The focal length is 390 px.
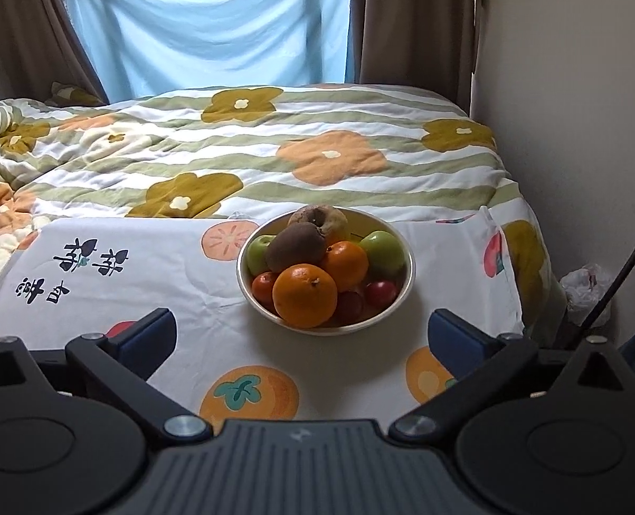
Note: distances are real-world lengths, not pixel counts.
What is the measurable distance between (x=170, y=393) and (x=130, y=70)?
173.9 centimetres

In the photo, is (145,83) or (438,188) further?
(145,83)

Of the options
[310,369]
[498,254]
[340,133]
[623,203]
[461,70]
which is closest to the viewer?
[310,369]

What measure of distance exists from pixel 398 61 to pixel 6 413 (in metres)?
1.670

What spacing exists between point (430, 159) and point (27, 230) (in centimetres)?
111.8

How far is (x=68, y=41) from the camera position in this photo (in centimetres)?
134.0

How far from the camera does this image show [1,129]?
1012 mm

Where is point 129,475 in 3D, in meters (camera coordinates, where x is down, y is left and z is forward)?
(0.031, 0.026, 0.044)

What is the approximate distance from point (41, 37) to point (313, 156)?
4.920ft

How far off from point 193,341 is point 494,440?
15.39 inches

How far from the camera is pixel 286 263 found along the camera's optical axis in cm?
39.7

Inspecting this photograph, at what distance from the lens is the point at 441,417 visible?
63mm

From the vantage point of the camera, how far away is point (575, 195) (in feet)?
2.849

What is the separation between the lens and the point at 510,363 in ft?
0.261

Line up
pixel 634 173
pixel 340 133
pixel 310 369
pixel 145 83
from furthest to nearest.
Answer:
pixel 145 83
pixel 340 133
pixel 634 173
pixel 310 369

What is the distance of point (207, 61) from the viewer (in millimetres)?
1565

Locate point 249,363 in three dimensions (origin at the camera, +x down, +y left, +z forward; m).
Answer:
(0.109, 0.068, 0.388)

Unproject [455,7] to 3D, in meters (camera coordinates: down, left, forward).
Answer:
(-0.965, -0.561, 1.251)

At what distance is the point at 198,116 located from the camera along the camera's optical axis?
125.7 cm

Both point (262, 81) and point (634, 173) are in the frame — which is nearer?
point (634, 173)

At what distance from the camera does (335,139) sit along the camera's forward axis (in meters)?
1.091

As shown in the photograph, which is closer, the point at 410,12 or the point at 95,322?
the point at 95,322

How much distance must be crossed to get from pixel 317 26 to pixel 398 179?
99.4cm
